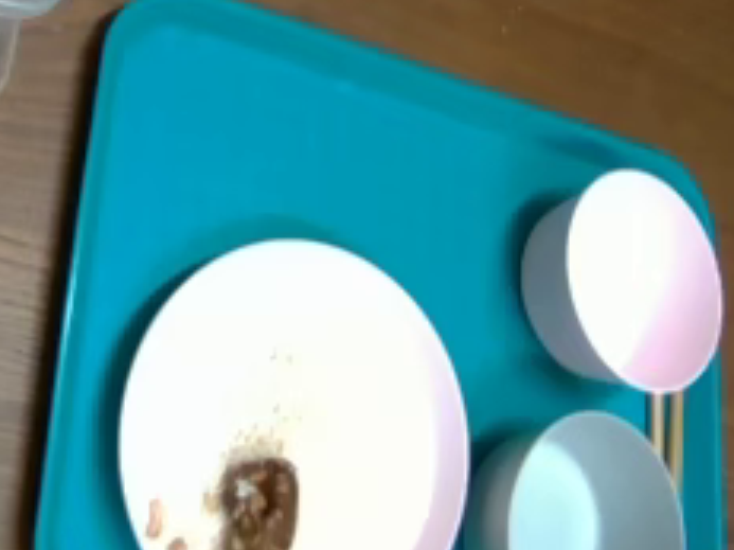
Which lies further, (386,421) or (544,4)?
(544,4)

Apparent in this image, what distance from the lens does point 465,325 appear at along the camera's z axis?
1.865ft

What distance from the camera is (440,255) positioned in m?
0.566

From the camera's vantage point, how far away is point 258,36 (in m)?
0.511

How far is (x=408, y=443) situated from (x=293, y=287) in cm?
9.7

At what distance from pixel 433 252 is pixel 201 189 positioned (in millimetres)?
140

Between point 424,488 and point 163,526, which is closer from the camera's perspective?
point 163,526

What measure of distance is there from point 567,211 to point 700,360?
0.109 m

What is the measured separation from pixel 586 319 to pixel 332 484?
0.161m

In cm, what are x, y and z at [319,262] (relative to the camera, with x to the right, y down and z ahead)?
(-2.4, -0.6, 49.4)

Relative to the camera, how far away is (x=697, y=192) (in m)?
0.687

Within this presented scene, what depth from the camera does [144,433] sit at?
435 millimetres

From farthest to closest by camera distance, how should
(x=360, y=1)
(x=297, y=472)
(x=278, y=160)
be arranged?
(x=360, y=1), (x=278, y=160), (x=297, y=472)

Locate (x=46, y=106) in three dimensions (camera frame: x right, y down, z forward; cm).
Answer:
(-14.3, -7.5, 44.4)

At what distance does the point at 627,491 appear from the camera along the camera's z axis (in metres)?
0.579

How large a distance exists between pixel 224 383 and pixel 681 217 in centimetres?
29.4

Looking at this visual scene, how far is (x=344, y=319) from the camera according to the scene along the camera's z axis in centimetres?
50.5

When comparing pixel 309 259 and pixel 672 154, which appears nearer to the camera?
pixel 309 259

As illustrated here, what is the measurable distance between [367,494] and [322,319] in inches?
3.35

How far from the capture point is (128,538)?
1.420 feet

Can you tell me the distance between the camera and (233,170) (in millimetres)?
497

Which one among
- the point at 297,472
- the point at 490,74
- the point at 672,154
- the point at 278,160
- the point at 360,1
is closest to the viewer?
the point at 297,472

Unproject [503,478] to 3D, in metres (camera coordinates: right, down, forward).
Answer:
(0.065, 0.100, 0.537)
